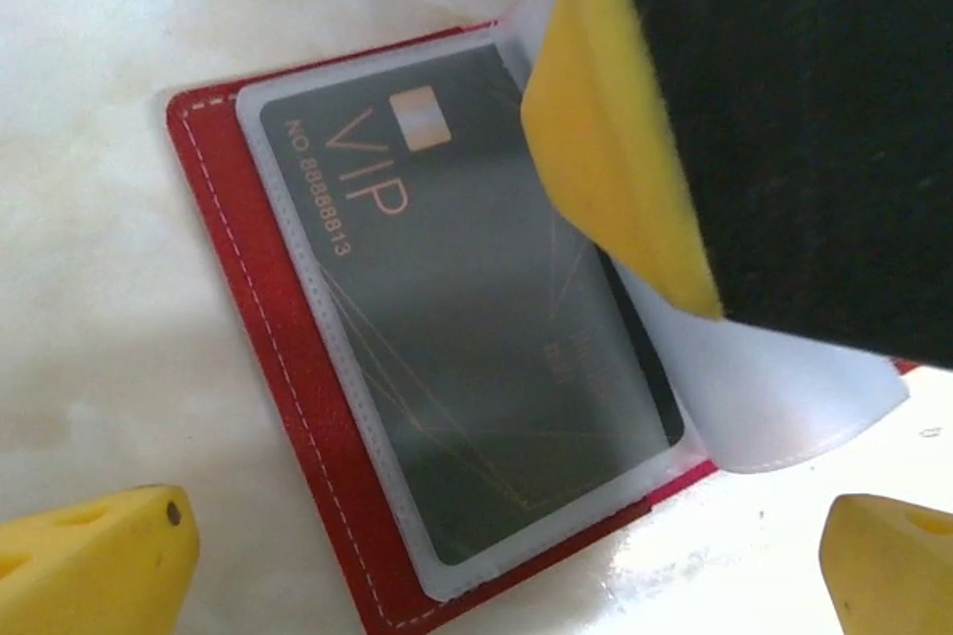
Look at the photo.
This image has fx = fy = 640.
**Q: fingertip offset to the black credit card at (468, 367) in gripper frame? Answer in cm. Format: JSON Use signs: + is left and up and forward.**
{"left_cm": 0.7, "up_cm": 1.0, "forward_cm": 2.7}

